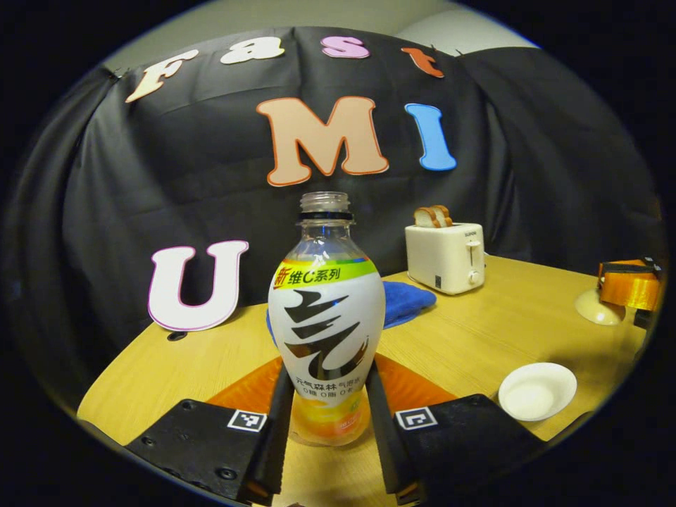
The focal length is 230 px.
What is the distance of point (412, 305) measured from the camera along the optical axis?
1.288 feet

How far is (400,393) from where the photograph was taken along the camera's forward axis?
79 millimetres

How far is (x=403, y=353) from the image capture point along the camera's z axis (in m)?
0.286

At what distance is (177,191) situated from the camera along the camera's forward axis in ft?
1.636

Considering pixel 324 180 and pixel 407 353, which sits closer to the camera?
pixel 407 353

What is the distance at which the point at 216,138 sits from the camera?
0.509 metres

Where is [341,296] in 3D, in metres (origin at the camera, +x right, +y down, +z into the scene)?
(0.001, 0.018, 0.084)

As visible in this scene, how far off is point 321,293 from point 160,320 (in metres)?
0.558

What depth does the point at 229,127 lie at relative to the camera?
514mm

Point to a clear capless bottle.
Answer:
[327, 331]

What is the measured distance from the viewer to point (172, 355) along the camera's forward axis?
0.311m

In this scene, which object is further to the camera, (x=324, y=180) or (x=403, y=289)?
(x=324, y=180)

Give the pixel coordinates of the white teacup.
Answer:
[537, 391]

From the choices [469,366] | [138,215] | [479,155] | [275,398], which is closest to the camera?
[275,398]

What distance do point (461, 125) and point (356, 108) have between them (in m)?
0.487

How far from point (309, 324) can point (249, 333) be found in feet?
1.355

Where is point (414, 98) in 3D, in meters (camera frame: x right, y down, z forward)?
(0.313, -0.703, 0.660)

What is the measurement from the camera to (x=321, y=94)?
574 millimetres

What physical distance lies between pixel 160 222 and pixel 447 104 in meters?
1.197
